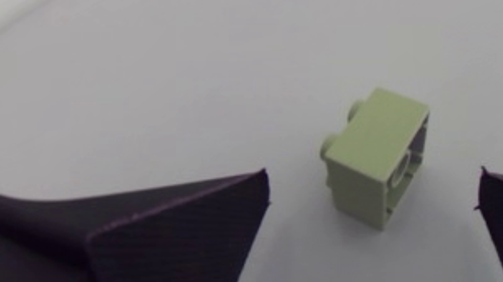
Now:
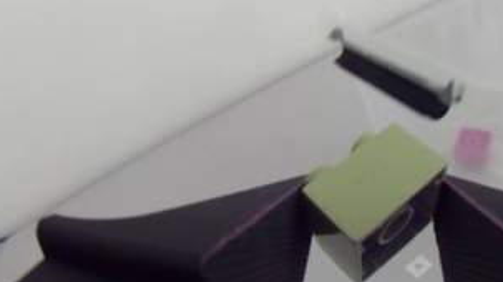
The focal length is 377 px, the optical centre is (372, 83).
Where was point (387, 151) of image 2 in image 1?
moved
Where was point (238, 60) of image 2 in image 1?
out of view
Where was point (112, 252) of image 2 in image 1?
on the gripper
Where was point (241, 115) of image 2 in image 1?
out of view
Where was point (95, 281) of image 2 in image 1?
on the gripper
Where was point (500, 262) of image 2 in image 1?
on the gripper
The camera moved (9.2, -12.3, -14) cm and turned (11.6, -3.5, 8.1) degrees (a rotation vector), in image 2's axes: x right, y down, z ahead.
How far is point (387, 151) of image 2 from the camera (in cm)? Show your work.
In image 1: it moved, so can't triangulate
Depth ≈ 9.8 cm
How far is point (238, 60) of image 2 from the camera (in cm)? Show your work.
In image 1: out of view, so can't triangulate
Depth ≈ 53.2 cm
